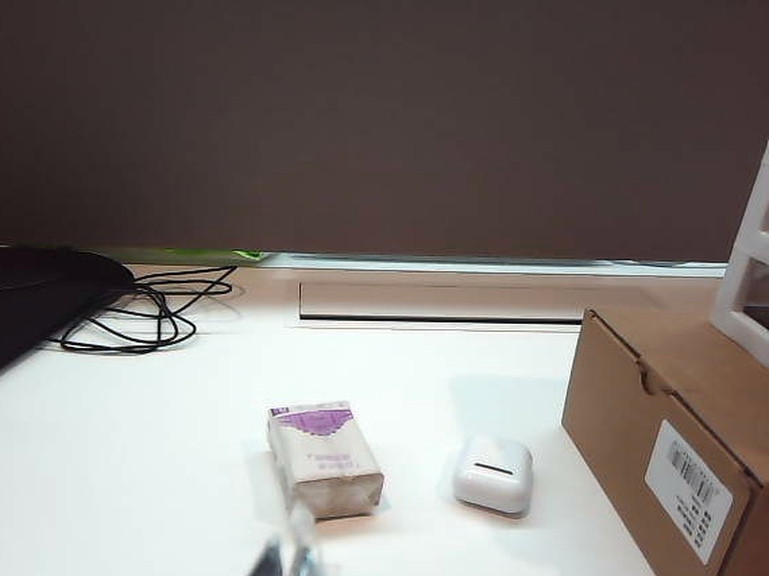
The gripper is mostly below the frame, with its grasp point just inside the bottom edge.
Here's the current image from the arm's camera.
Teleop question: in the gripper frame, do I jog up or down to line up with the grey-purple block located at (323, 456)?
For pointing at the grey-purple block located at (323, 456), the required vertical shift in the gripper's own frame is down.
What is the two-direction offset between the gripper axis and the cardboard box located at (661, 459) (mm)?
The sideways and vertical offset from the gripper's axis to the cardboard box located at (661, 459) is 169 mm to the right and 136 mm down.
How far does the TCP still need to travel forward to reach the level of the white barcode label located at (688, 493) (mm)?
The white barcode label located at (688, 493) is 158 mm ahead.
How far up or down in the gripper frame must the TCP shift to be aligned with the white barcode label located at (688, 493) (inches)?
For the arm to point straight at the white barcode label located at (688, 493), its up/down shift in the end effector's frame is 5.3 in down.
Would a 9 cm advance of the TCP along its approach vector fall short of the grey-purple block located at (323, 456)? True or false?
true
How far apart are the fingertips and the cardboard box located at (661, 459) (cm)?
About 28.4 cm straight-line.
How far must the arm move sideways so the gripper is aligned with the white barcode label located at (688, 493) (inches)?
For the white barcode label located at (688, 493): 6.8 in to the right.
